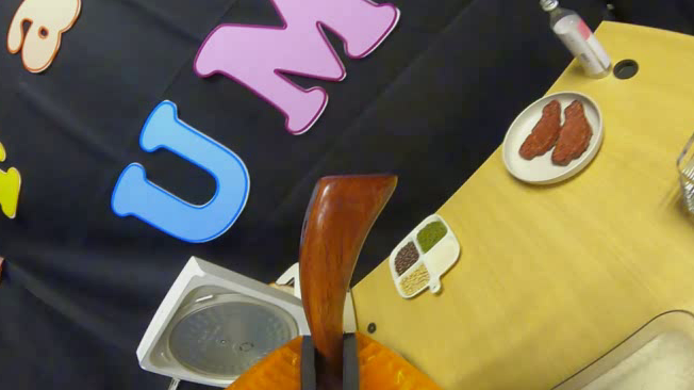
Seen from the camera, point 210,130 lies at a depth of 0.669 meters.
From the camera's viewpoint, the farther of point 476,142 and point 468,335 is point 476,142.
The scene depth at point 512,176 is 0.588 meters.
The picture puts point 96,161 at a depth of 0.652 meters.
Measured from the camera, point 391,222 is 0.812 meters away.
